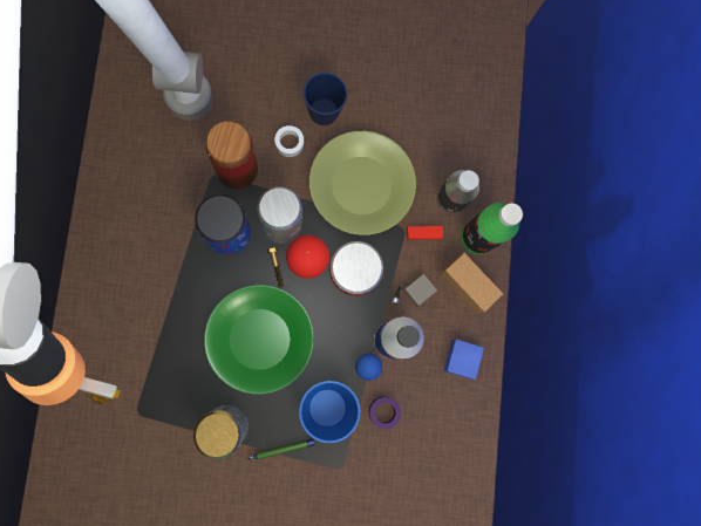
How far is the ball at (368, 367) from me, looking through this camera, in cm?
That's 100.1 cm.
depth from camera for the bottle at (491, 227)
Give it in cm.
Around 95.1 cm.
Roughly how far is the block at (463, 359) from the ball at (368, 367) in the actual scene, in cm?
The distance is about 15.4 cm.
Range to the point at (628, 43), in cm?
It's about 116.7 cm away.
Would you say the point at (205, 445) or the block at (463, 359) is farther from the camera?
The block at (463, 359).
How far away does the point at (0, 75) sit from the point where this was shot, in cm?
I'd say 40.8 cm.
